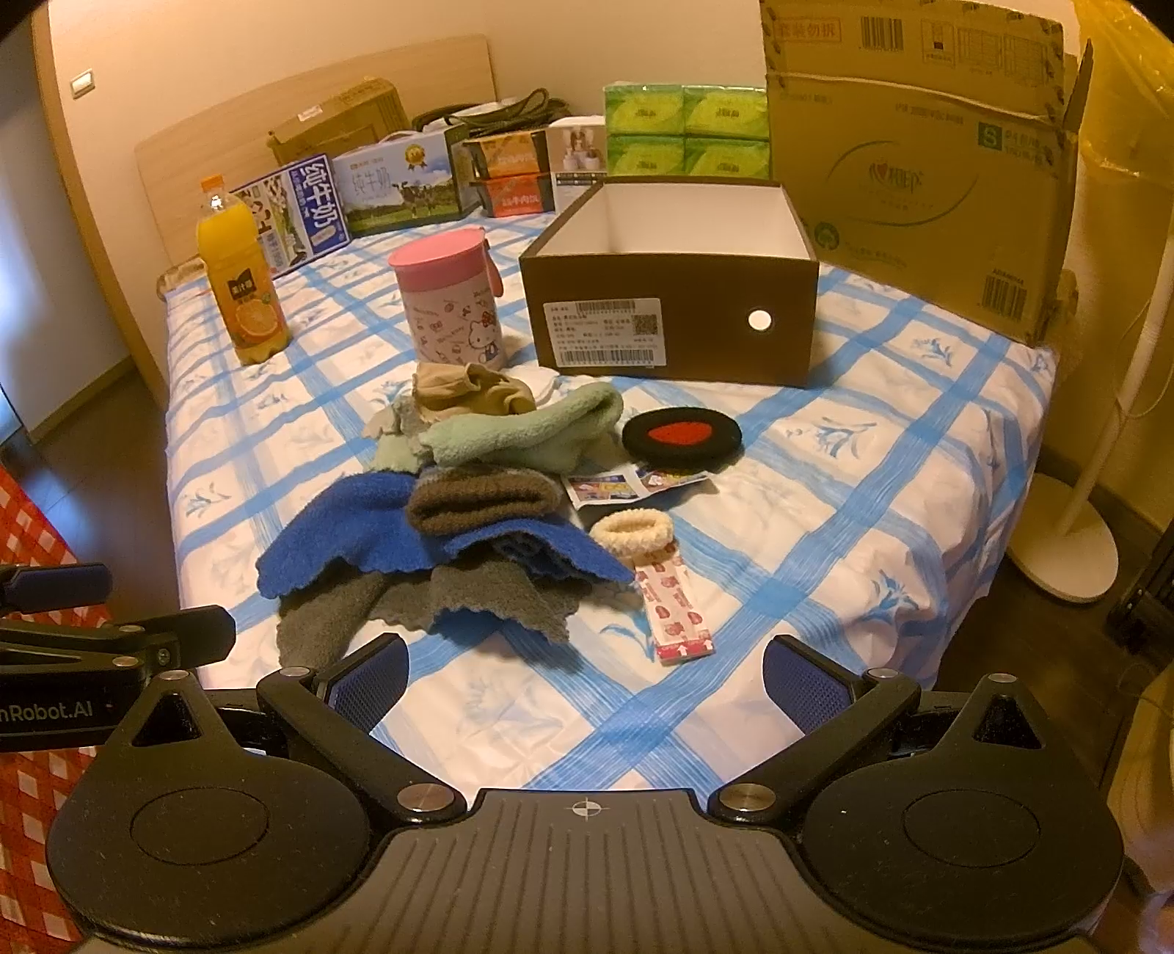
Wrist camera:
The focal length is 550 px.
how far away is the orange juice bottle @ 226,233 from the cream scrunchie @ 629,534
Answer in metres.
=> 0.644
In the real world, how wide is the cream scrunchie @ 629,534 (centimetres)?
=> 4.7
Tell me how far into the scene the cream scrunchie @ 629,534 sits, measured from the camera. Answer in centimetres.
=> 32.5
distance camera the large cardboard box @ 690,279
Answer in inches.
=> 15.9
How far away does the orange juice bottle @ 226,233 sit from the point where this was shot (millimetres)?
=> 529
